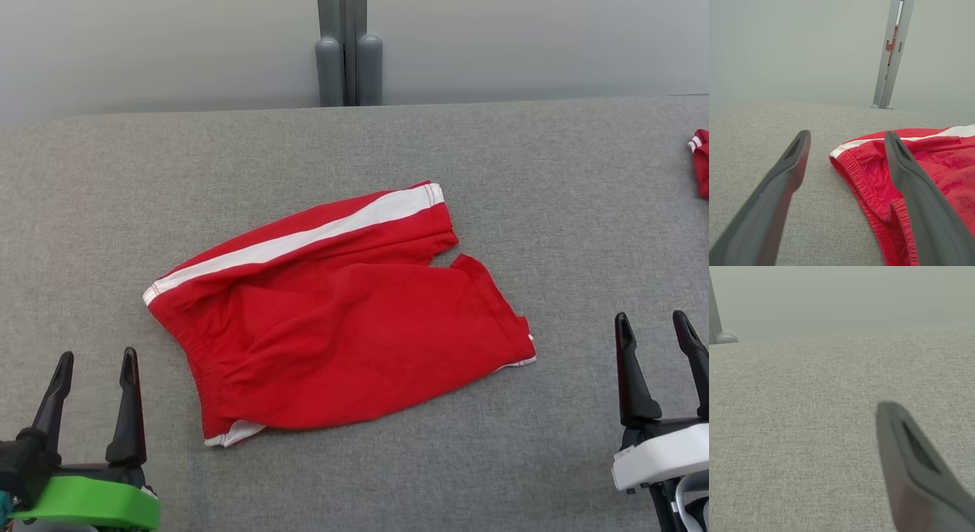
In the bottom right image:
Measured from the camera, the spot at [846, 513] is 23.9 cm away.
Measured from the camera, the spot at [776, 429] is 30.0 cm away.
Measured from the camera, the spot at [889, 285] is 73.9 cm away.
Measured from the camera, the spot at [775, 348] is 42.8 cm away.
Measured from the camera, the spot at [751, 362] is 39.6 cm away.
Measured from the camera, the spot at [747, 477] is 26.1 cm away.
